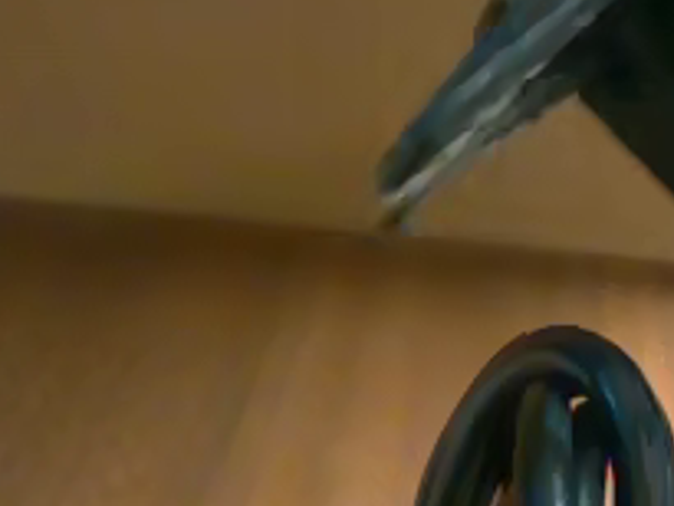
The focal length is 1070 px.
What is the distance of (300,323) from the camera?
0.820 metres

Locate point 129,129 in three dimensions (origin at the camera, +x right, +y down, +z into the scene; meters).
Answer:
(-0.159, -0.098, 0.930)

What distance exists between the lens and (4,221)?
0.939 metres

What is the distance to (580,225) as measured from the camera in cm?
90.1

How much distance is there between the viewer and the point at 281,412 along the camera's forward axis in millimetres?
730

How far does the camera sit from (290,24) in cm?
86.0

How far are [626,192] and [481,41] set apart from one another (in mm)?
773

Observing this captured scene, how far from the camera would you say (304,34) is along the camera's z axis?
86.1 cm

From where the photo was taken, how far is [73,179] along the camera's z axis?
37.91 inches

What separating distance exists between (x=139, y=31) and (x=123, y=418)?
32.0 cm

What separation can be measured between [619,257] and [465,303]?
161 millimetres

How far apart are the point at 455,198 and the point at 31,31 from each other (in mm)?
351

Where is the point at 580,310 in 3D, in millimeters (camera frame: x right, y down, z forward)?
(195, 46, 835)

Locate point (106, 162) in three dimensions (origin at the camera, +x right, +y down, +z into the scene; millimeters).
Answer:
(-181, -73, 950)

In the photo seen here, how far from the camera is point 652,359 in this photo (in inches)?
30.62

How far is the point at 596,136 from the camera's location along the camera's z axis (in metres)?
0.856
